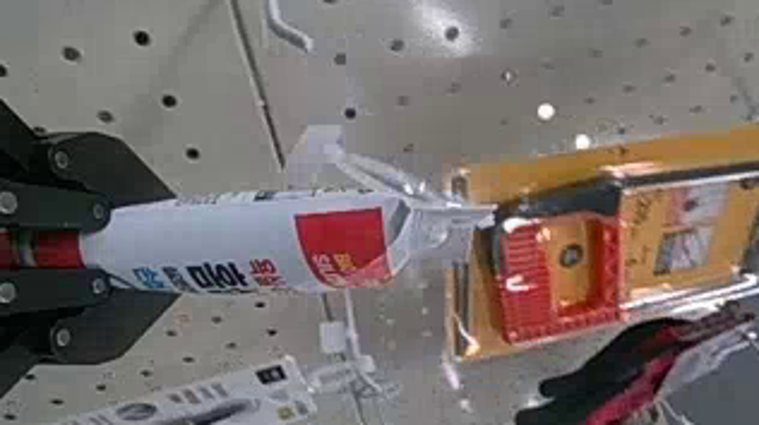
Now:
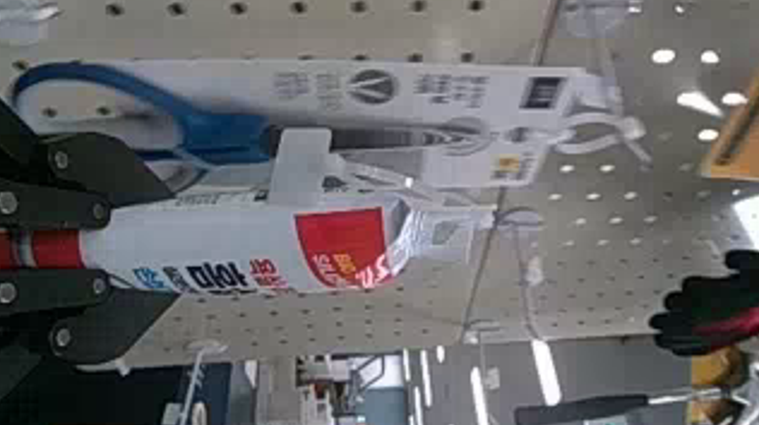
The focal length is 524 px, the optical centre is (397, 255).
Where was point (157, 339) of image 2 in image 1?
out of view
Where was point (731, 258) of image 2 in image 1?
[544, 387]
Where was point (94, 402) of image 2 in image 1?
out of view
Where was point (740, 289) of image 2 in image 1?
[560, 411]
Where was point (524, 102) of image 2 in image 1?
[263, 382]
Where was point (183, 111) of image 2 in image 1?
out of view
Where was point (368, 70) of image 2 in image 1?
[126, 405]
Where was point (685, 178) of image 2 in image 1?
hidden
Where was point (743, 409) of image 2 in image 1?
out of view
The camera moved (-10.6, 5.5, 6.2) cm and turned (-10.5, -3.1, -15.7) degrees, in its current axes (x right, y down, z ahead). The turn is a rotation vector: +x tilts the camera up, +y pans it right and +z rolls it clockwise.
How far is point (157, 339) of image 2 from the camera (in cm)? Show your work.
In image 1: out of view, so can't triangulate
Estimated depth ≈ 50.3 cm
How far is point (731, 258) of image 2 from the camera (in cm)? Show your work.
In image 1: (544, 387)
Lens distortion: small
Without the rotation = (544, 387) rotated by (10.5, 3.1, 15.7) degrees = (541, 328)
Parallax in x = 541 - 731 = -190 px
Pixels from centre = 541 - 397 = 144 px
Depth = (focal length * move right - pixels from centre * move ahead) / parallax = (524 * (-10.6) - 144 * 6.2) / (-190) = (-5554.4 - 892.8) / (-190) = -6447.2 / (-190) = 33.9 cm
